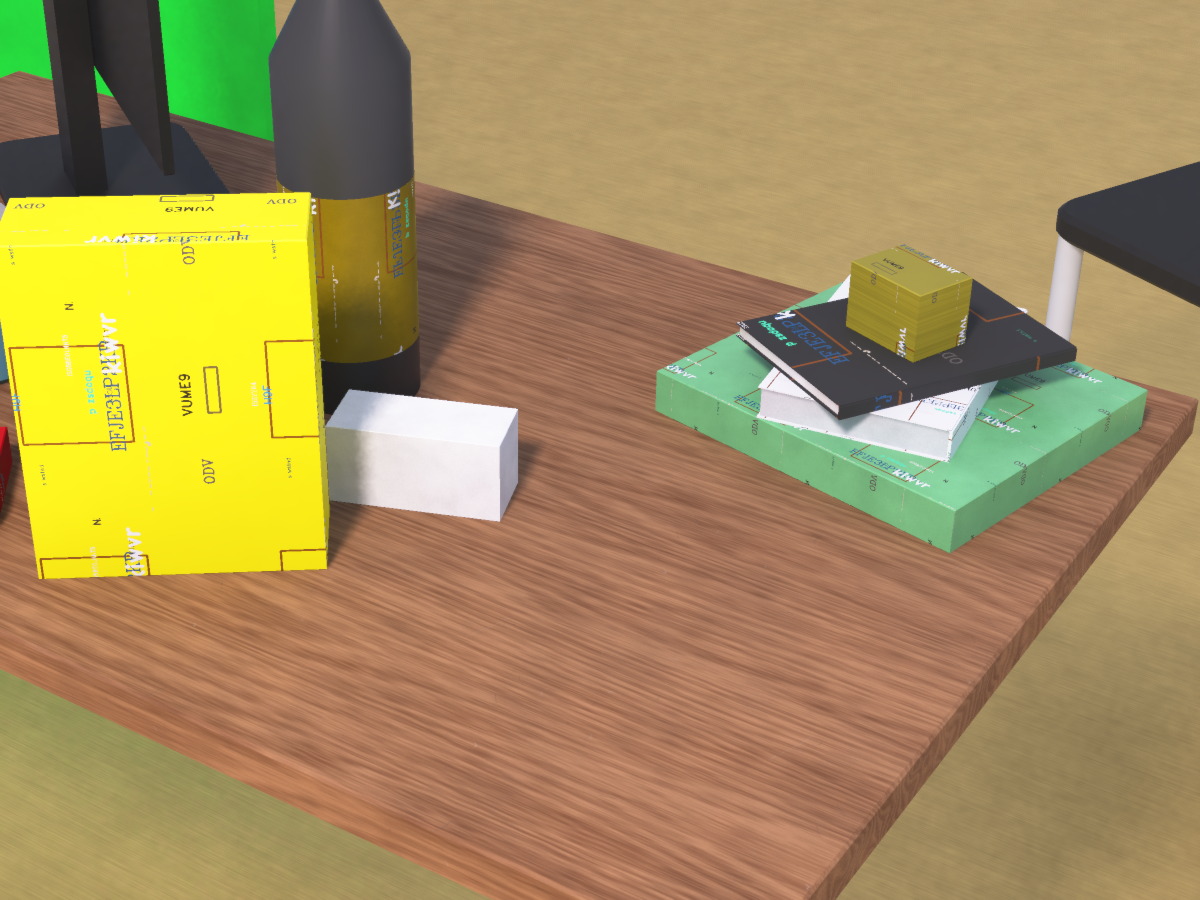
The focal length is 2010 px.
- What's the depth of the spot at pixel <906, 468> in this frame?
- The spot at pixel <906, 468> sits about 4.0 ft away.
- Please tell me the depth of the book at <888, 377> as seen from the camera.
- Close to 4.1 ft.
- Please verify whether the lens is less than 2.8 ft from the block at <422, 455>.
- no
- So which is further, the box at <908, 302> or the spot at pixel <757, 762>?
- That's the box at <908, 302>.
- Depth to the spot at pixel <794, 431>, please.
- About 4.1 ft.
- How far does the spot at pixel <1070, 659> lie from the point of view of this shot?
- 7.2 ft or so.
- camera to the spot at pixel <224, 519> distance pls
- Roughly 3.8 ft from the viewpoint.
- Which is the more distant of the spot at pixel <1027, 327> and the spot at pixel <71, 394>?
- the spot at pixel <1027, 327>
